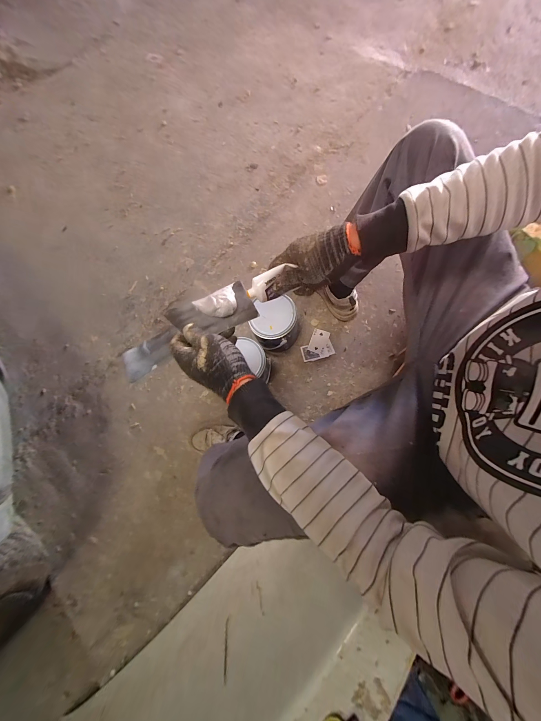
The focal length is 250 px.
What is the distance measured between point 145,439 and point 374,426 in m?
0.703

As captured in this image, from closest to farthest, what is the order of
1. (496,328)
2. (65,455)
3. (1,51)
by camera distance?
1. (496,328)
2. (65,455)
3. (1,51)

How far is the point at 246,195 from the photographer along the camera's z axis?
1024 millimetres

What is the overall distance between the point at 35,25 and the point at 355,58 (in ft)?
5.004

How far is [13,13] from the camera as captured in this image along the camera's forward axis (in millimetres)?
1144

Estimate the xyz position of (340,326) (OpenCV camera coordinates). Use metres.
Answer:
(0.236, -0.117, 0.838)

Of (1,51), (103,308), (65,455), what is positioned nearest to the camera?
(65,455)

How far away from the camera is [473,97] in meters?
1.003

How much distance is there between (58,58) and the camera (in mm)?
1164

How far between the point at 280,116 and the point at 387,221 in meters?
1.235

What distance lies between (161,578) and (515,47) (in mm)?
2528

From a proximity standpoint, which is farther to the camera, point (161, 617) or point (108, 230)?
point (108, 230)

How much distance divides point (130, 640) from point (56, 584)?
0.792 ft

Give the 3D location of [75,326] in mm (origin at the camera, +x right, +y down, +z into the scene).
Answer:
(-704, -124, 890)

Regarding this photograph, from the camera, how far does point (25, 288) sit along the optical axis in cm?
88.1

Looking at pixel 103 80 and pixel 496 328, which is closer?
pixel 496 328

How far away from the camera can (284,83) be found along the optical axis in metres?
1.181

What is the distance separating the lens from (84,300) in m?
0.902

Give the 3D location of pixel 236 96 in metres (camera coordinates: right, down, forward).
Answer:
(-0.161, -1.252, 1.168)

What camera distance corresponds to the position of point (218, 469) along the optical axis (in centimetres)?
32.2

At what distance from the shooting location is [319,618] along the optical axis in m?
0.369

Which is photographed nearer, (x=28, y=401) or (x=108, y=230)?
(x=28, y=401)

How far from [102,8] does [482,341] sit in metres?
2.214
